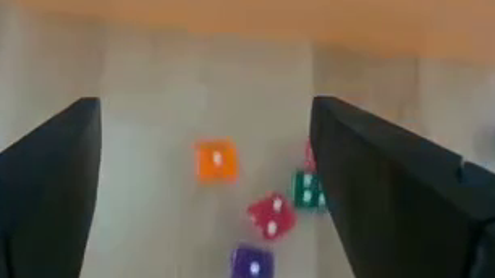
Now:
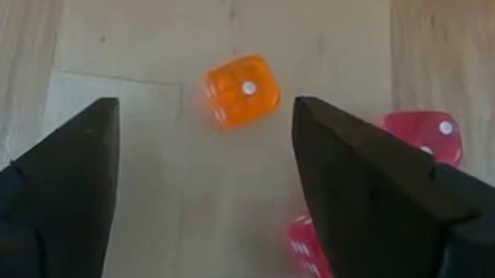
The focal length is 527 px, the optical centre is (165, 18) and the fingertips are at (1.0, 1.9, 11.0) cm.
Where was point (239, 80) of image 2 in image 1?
[212, 151]
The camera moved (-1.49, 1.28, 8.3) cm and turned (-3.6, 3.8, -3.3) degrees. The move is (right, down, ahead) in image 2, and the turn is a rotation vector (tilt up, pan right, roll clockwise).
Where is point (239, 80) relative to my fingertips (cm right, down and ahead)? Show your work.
In image 1: (212, 151)
Lens distortion: small
Without the rotation = (212, 151) rotated by (3.6, -3.8, 3.3) degrees = (170, 117)
Parallax in x = 170 - 239 = -69 px
Pixels from centre = 170 - 165 = 5 px
Depth = (focal length * move right - pixels from centre * move ahead) / parallax = (527 * (-1.49) - 5 * 8.3) / (-69) = (-785.23 - 41.5) / (-69) = -826.73 / (-69) = 12.0 cm
Right of the camera = (x - centre x) * depth / focal length = (239 - 165) * 12.0 / 527 = 1.7 cm
Down from the camera = (y - centre y) * depth / focal length = (80 - 18) * 12.0 / 527 = 1.4 cm
Offset = (right, down, depth) - fingertips = (1.7, 1.4, 12.0) - (1.0, 1.9, 11.0) = (0.7, -0.5, 1.0) cm
Between the fingers? maybe
